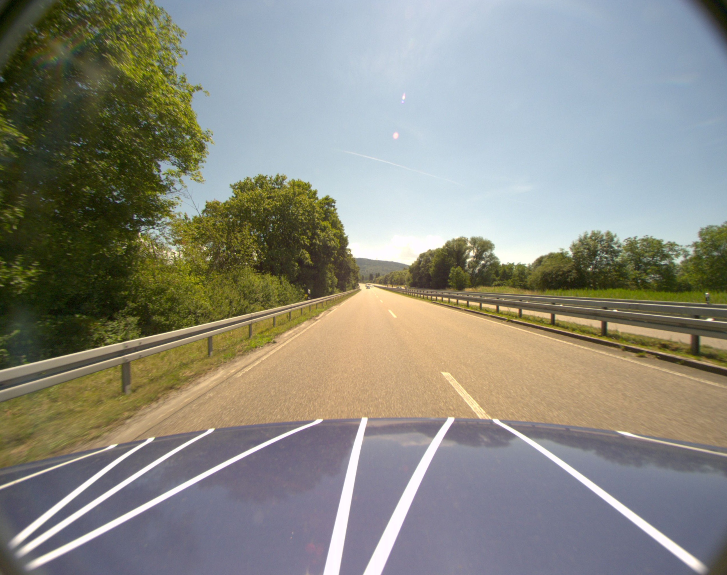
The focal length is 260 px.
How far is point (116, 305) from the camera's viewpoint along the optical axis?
6.87m

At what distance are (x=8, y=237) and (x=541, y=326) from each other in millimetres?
13423

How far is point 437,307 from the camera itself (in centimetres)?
1882

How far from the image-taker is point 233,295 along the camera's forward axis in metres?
13.0

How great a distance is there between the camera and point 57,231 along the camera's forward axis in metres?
5.34

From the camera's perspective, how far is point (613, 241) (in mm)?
29459

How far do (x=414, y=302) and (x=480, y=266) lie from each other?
59565mm

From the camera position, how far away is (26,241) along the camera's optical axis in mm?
4385

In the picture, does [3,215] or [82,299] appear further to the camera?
[82,299]

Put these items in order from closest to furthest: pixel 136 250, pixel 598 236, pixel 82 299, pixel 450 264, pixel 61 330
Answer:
1. pixel 61 330
2. pixel 82 299
3. pixel 136 250
4. pixel 598 236
5. pixel 450 264

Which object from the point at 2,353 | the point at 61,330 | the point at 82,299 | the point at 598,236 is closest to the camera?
the point at 2,353

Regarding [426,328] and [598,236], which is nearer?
[426,328]

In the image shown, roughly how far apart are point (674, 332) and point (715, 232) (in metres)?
51.9

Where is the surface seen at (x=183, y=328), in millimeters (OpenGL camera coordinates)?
(-5962, -1249, -8389)

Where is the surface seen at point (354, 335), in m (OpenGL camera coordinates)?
(-0.34, -1.52, -8.49)

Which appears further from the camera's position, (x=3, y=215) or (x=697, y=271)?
(x=697, y=271)

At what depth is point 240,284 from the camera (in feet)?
47.6

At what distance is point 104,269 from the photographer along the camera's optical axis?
21.4ft

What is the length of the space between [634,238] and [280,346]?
235 ft

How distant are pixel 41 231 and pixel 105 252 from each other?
124 centimetres

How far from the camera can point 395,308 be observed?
732 inches

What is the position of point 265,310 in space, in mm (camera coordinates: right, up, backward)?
(-5541, -1144, -14161)

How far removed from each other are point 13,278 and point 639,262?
239 ft
